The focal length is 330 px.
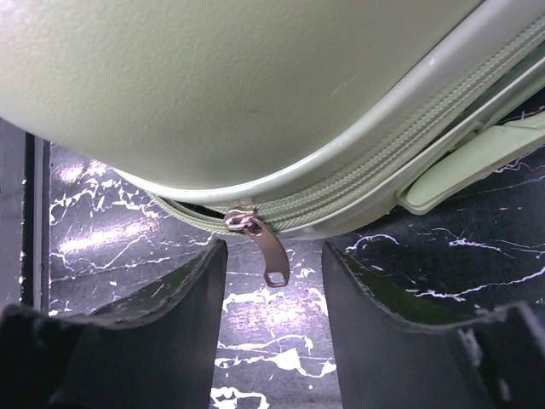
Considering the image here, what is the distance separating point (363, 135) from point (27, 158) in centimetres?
44.3

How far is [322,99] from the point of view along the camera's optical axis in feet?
0.264

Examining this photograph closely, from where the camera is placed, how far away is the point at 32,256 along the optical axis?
1.195 feet

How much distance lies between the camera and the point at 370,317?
7.3 centimetres

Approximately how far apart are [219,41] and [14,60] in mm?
39

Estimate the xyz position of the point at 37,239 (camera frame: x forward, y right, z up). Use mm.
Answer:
(365, -263, -34)

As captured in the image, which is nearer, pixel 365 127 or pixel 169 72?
pixel 169 72

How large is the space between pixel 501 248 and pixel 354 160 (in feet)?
0.495

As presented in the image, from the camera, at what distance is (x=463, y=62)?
0.093 meters

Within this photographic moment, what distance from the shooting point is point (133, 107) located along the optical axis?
71 mm

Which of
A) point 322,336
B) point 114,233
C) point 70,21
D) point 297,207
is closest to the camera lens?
point 70,21

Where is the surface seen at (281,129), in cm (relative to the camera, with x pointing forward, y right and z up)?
(8.3, 0.1, 1.9)

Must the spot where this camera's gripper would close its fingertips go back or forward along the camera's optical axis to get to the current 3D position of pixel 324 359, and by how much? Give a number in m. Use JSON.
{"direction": "forward", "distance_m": 0.076}

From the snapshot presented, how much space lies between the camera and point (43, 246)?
1.179ft

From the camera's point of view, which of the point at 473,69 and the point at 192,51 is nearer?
the point at 192,51

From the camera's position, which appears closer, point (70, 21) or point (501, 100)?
point (70, 21)

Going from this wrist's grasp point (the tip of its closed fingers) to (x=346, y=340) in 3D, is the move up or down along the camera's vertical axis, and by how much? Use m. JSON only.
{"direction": "down", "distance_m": 0.019}

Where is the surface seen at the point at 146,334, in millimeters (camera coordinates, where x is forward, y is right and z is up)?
(58, -23, -22)

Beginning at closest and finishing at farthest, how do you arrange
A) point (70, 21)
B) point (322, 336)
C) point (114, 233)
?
point (70, 21) → point (322, 336) → point (114, 233)

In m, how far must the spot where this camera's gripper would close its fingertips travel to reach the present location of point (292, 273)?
0.100

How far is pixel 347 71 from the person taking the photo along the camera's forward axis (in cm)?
7.7

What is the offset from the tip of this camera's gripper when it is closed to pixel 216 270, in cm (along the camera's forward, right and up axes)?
(-2.6, -2.0, -0.4)

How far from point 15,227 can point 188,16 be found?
432 millimetres

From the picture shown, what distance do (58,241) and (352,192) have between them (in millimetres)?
352

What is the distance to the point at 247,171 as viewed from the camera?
0.095 meters

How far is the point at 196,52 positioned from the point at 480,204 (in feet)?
0.665

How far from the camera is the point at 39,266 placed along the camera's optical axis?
35.6 cm
